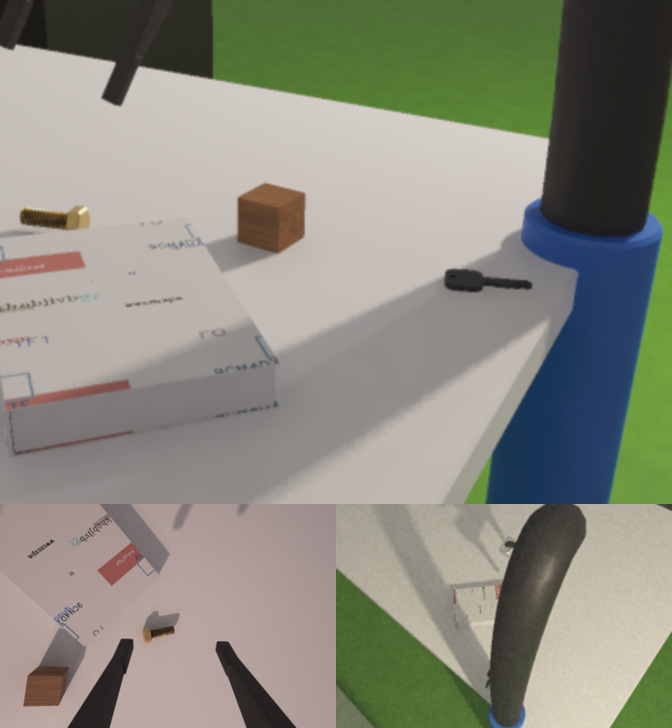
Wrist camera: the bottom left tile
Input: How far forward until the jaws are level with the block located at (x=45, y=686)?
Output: 1.7 centimetres.
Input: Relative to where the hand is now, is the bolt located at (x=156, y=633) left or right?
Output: Left.
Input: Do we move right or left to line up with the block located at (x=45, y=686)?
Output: Left.
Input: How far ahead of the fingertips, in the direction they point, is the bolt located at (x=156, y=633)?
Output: 8.5 centimetres.
